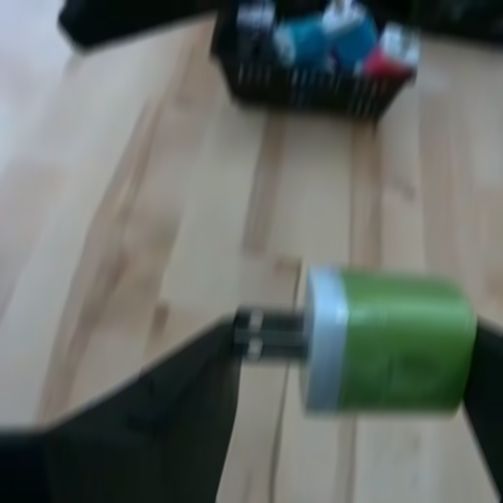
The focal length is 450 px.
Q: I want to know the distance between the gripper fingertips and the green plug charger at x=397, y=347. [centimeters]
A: 2.4 cm
